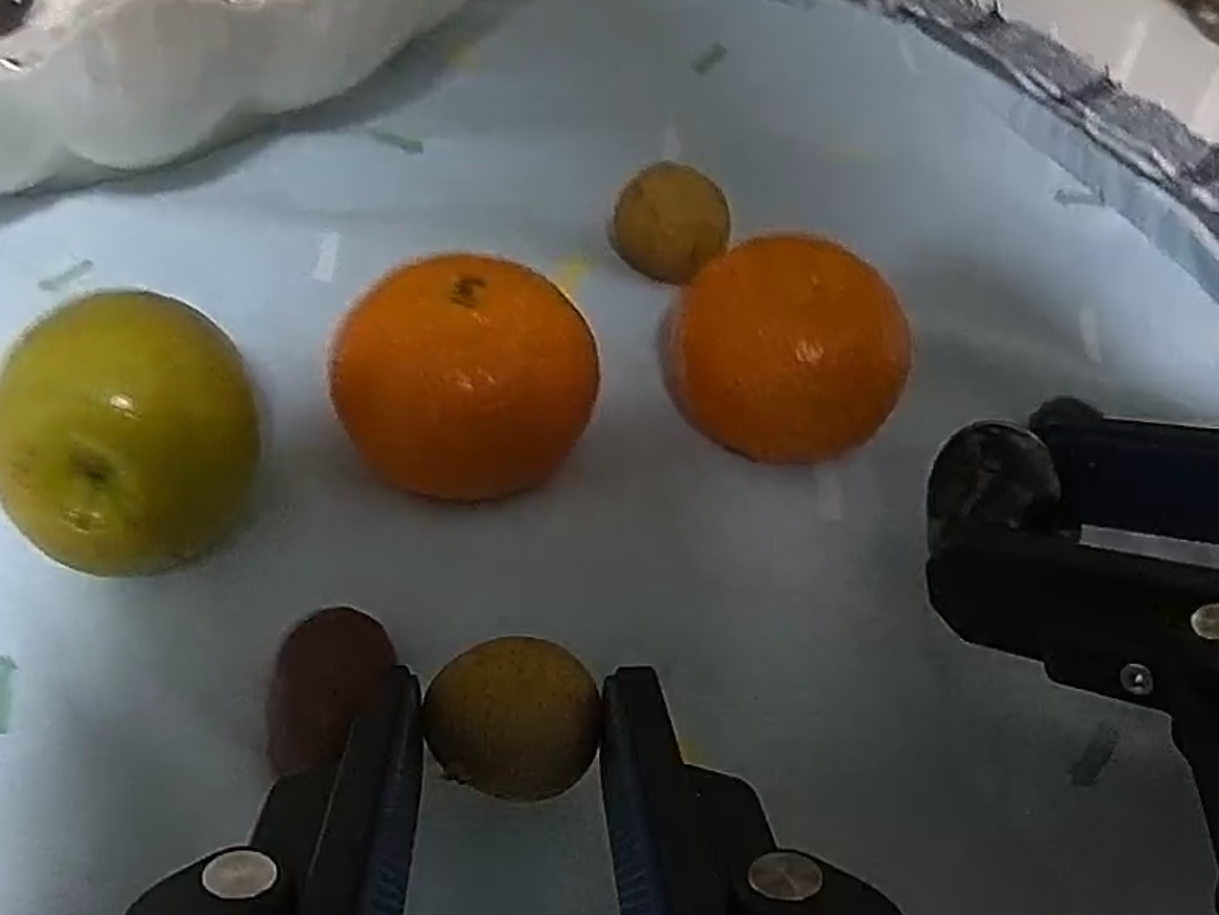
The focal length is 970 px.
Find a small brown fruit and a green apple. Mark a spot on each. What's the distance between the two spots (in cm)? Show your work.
Small brown fruit: at (333, 661), depth ~ 13.7 cm
Green apple: at (124, 413), depth ~ 13.7 cm
Difference across the image ~ 4.8 cm
Depth difference = 13.7 - 13.7 = 0.0 cm
Distance = sqrt(difference across the image**2 + depth difference**2) = sqrt(4.8**2 + 0.0**2) = 4.8 cm
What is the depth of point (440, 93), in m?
0.25
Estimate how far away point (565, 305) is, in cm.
16.3
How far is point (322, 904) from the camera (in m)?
0.08
